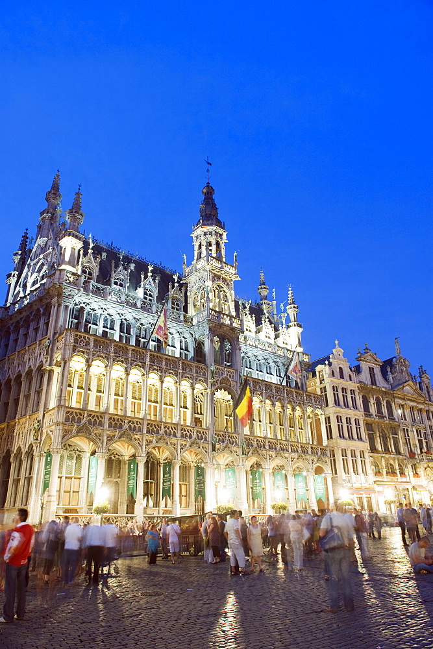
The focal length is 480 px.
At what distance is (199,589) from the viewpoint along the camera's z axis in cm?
1370

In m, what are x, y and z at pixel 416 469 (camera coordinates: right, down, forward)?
(25.96, 18.84, 62.06)

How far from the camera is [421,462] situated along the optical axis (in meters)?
62.2

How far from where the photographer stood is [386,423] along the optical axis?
61.2m

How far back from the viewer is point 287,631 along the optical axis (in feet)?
28.3

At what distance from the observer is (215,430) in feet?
132

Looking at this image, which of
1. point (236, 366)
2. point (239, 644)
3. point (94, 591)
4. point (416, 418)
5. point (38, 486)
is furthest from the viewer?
point (416, 418)

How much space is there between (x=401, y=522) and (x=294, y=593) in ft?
43.5

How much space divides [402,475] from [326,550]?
55.0 m

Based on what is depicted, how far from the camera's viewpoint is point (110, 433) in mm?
33344

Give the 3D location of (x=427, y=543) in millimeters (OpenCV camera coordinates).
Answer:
(6427, 6674, 14562)

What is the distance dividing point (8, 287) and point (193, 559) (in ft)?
104

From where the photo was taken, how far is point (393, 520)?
51531 millimetres

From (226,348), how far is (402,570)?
102 feet

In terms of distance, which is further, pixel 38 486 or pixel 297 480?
pixel 297 480

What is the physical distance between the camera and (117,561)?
75.2 feet

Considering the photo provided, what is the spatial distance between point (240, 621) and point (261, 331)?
44.0 metres

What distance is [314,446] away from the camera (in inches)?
1908

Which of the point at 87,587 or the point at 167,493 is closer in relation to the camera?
the point at 87,587

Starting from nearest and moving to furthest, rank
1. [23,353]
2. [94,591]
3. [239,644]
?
1. [239,644]
2. [94,591]
3. [23,353]

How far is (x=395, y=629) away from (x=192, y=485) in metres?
32.0

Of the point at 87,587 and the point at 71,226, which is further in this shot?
the point at 71,226

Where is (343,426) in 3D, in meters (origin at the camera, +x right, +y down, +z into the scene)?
(14.53, 11.60, 54.59)
